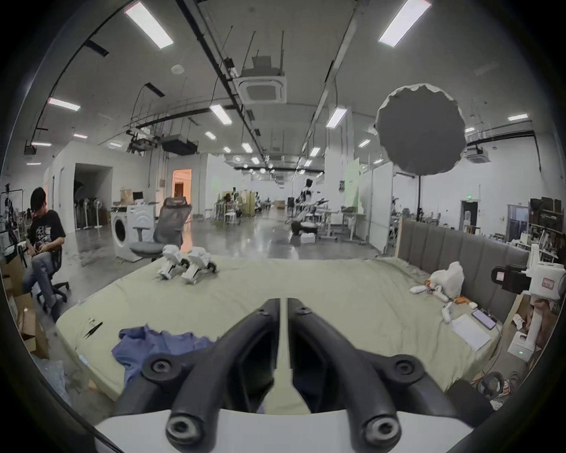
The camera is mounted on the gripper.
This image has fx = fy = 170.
Operator: What's the camera's distance to point (x=169, y=213)? Report lengths in metres.
Robot: 1.88 meters, roughly.
Operator: What depth would a depth sensor at the camera report for point (x=223, y=143)? Report lengths in metres.
Robot: Estimated at 7.00 meters.
Operator: checking depth order, point (x=194, y=180) or point (x=240, y=168) nearer the camera?
Robot: It's point (x=194, y=180).
Operator: At what distance from the camera does point (x=256, y=157) appear? Report lengths in metres.
Robot: 7.68 meters from the camera.
Operator: Estimate depth: point (x=206, y=208). Report lengths in metres.
Robot: 6.60 meters from the camera.
Operator: What is the distance between the camera and point (x=372, y=267)? Report lengths in metres.
Robot: Roughly 1.09 meters from the viewpoint.
Operator: what is distance between point (x=169, y=213) and point (x=372, y=267)
Report lengths in metres.
Robot: It comes to 2.34 meters.
